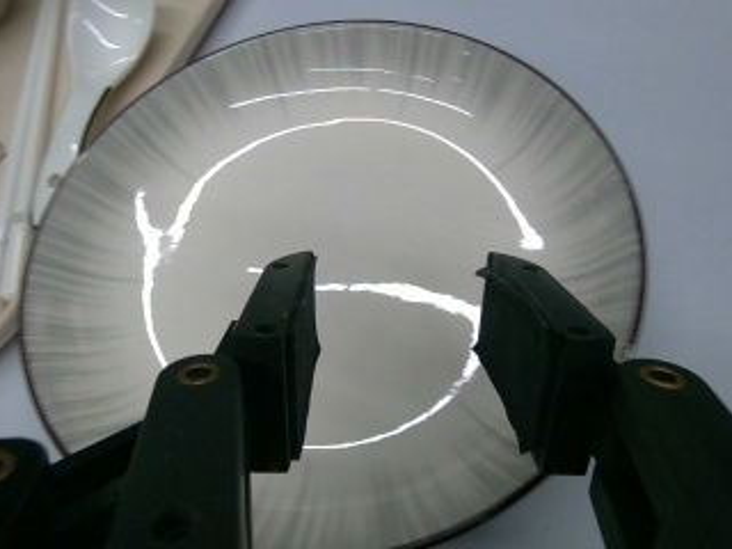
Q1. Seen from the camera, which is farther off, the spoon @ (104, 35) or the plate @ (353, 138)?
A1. spoon

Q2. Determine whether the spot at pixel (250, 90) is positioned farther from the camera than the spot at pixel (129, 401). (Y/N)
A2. Y.

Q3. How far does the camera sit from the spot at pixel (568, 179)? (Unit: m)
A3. 0.158

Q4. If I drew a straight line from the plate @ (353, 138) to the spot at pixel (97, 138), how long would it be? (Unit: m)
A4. 0.092

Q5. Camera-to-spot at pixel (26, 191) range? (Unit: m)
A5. 0.195

